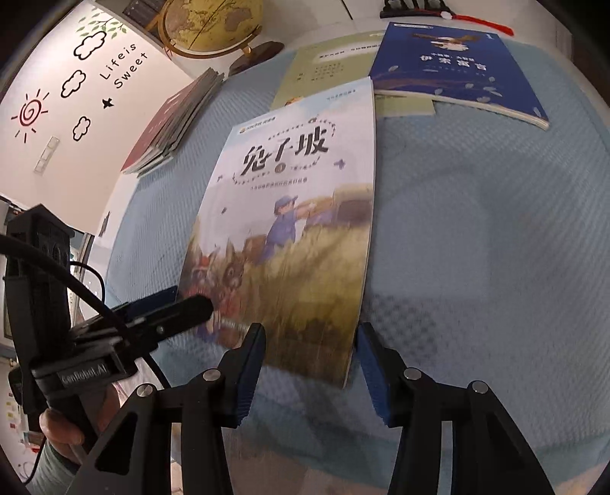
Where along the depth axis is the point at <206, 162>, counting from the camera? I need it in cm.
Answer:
24 centimeters.
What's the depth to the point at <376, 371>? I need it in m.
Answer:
0.08 meters.
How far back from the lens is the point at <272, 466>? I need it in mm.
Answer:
115 millimeters.
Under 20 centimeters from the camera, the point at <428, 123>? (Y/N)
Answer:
Y.
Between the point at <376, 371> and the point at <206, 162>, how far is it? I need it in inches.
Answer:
11 inches.
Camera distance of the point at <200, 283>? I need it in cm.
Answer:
18 centimeters.
